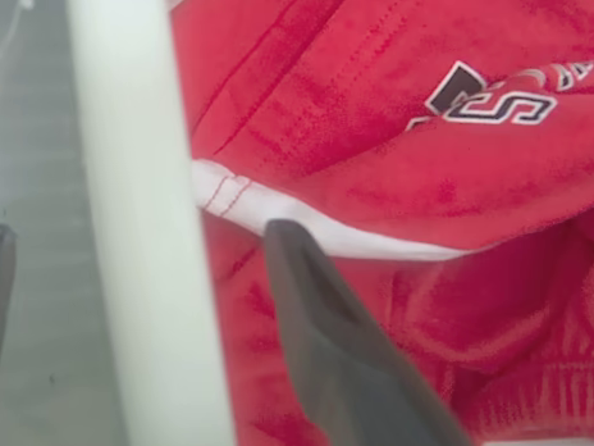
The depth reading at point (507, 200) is 18.4 centimeters.
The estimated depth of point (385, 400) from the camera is 7.3 centimeters.
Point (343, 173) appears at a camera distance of 18.2 centimeters.
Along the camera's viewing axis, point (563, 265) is 18.8 centimeters out.
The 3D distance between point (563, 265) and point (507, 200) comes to 2.3 centimeters.
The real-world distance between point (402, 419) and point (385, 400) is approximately 0.3 centimeters.
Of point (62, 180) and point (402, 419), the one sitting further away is point (62, 180).
